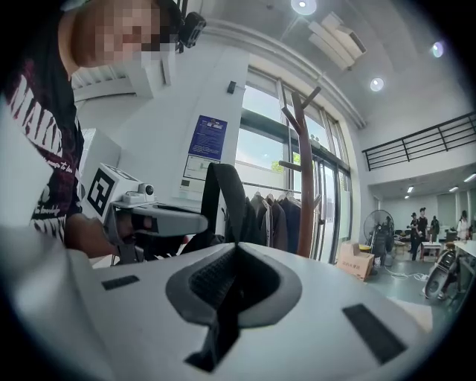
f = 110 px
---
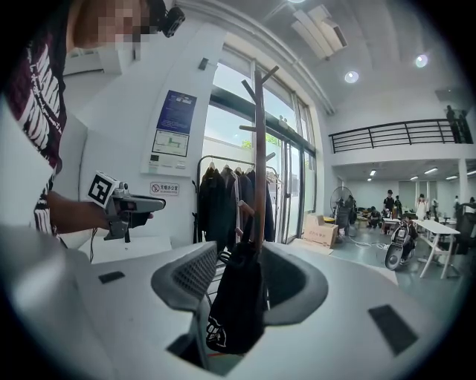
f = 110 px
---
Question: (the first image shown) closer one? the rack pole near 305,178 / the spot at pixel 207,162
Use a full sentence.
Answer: Comparing the rack pole near 305,178 with the spot at pixel 207,162, the nearer to the camera is the rack pole near 305,178.

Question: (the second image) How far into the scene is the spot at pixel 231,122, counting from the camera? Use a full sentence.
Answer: The distance from the camera to the spot at pixel 231,122 is 157.0 centimeters.

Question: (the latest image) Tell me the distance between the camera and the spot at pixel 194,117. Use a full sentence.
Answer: The image puts the spot at pixel 194,117 at a depth of 92.7 centimeters.

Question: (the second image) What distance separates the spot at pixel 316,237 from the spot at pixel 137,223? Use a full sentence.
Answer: Taking depth into account, the spot at pixel 316,237 and the spot at pixel 137,223 are 305.9 centimeters apart.

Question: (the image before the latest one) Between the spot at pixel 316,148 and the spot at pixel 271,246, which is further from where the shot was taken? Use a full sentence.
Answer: Between the spot at pixel 271,246 and the spot at pixel 316,148, the one lying at greater depth is the spot at pixel 316,148.

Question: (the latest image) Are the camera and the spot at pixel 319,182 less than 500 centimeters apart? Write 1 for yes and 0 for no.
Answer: 1

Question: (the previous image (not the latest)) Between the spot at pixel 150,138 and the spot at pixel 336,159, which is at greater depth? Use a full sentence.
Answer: As for the spot at pixel 150,138 and the spot at pixel 336,159, the farther away is the spot at pixel 336,159.

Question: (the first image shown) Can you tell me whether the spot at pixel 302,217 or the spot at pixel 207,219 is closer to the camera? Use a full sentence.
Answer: Of the spot at pixel 302,217 and the spot at pixel 207,219, the one in front from the camera's view is the spot at pixel 207,219.

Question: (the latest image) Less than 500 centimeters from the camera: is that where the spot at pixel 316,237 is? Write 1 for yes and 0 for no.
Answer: 1

